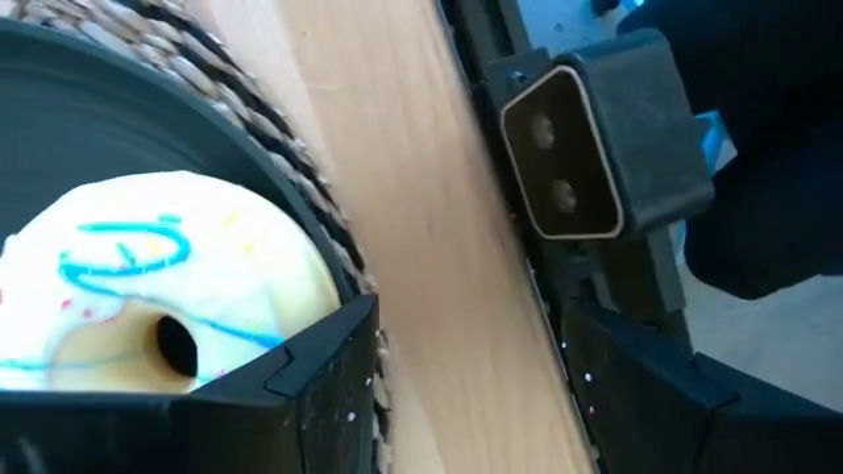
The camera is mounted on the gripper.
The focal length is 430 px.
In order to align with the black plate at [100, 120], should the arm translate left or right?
Left.
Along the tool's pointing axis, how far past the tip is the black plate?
0.013 meters.
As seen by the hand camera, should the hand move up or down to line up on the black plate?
Up.
